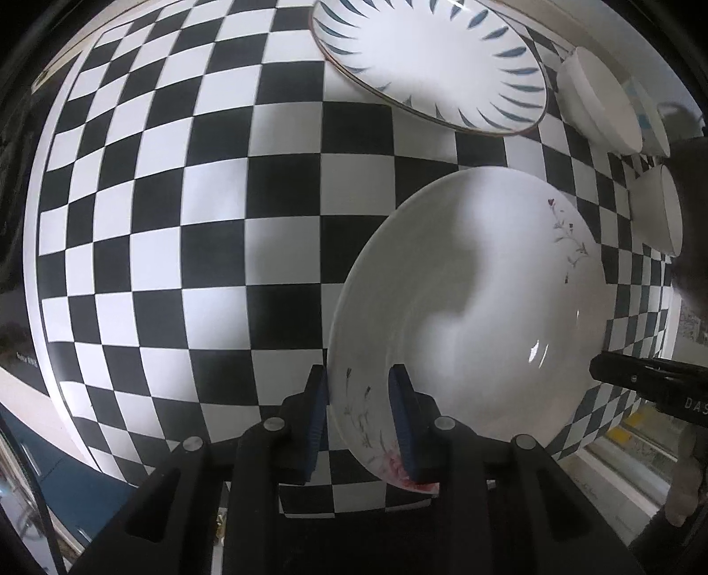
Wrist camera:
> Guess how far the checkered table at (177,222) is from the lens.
Somewhere near 14.3 centimeters.
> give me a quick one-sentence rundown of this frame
A wrist-camera view of plates and bowls on a black and white checkered surface, with dark gripper fingers at the bottom edge.
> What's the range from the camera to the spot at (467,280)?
Around 14.9 centimeters.
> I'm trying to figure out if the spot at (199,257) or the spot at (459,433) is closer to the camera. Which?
Should be the spot at (459,433).
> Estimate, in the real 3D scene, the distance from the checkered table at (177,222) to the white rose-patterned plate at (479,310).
Best guess: 20.2 centimeters.
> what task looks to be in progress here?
It looks like dishes are being handled or arranged on the table.
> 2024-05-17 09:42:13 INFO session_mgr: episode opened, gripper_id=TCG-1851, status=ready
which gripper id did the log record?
The log recorded gripper id TCG-1851.
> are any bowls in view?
Yes, on the right side.
